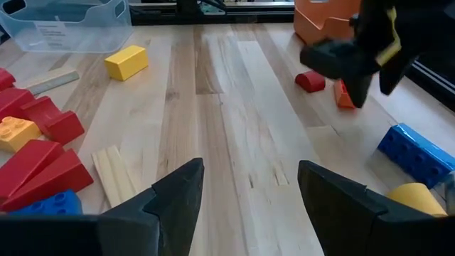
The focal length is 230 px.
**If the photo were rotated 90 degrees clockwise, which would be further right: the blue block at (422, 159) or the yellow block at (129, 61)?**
The yellow block.

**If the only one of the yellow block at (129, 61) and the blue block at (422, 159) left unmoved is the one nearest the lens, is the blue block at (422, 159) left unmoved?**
Yes.

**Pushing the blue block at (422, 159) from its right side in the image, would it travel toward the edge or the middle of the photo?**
The middle.

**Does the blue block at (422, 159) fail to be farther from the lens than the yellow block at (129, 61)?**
Yes.

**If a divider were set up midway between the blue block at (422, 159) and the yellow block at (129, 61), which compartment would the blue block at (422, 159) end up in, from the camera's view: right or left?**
Right.

